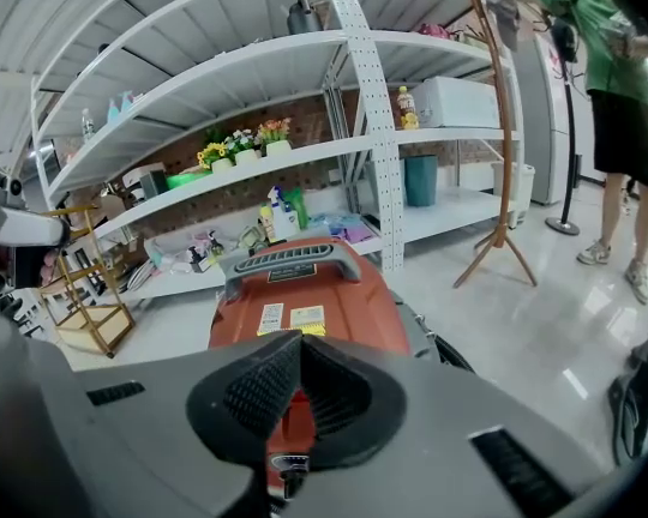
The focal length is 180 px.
Along the viewing direction, how far away is the spot at [204, 263]? Report lengths in mm. Digits only.
Answer: 832
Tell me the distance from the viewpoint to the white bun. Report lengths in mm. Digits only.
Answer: not visible
Find the ribbed grey handle and give the pixel.
Answer: [286, 260]
Kindly provide the distance between the spot at [295, 294] and the spot at [390, 110]. Report lengths in mm. Digits only.
Answer: 736
